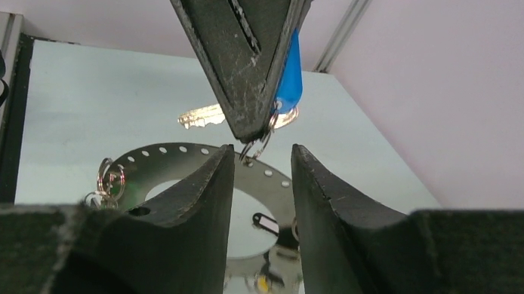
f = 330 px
Input: Should the gripper move to the right or to the left in order to pull away from the silver key blade at (201, 115)?
Output: Right.
Input: With a reach of 0.8 m from the fingertips, would the gripper be unable to touch the white label at (266, 222) without moving the arm? (yes/no)
Output: No.
Input: If the white label at (266, 222) stays put, does the silver key blade at (201, 115) need a nudge closer to the camera or farther from the camera to meet it?
Output: Farther.
Input: Which direction on screen, down or up, brings the white label at (266, 222) to the silver key blade at (201, 115)?
Output: Up.
